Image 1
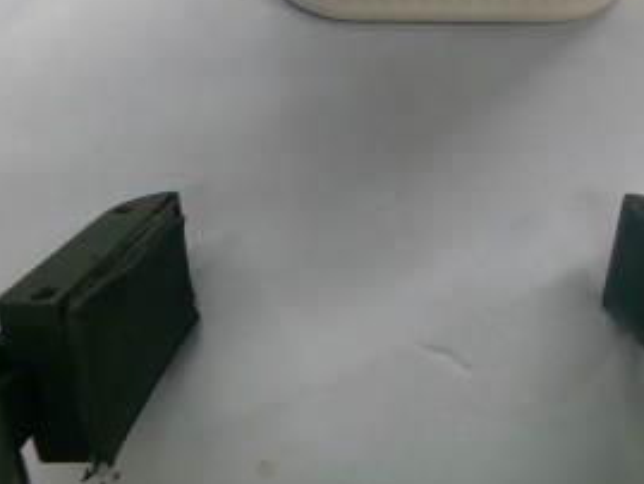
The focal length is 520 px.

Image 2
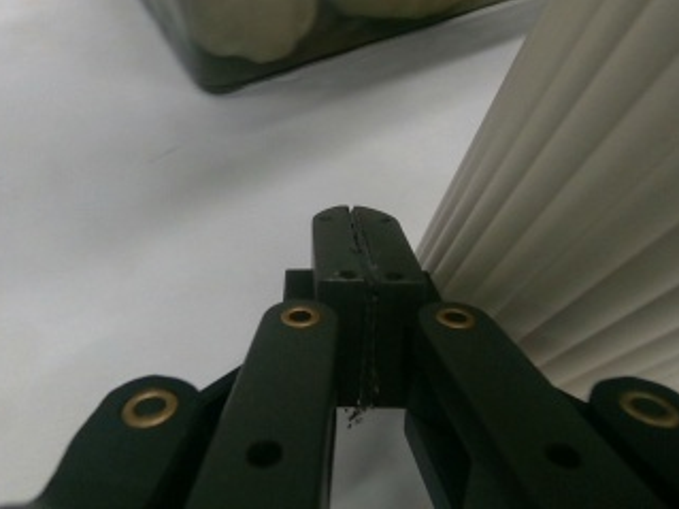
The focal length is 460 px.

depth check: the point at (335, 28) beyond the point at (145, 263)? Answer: yep
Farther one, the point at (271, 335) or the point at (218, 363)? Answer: point at (218, 363)
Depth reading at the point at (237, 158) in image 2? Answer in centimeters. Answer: 14.8
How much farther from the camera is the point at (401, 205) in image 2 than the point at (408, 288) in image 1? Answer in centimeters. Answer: 4.3
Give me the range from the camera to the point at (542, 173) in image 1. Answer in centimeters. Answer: 11.1
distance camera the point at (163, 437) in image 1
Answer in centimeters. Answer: 9.5
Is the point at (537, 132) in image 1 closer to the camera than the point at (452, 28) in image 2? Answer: yep
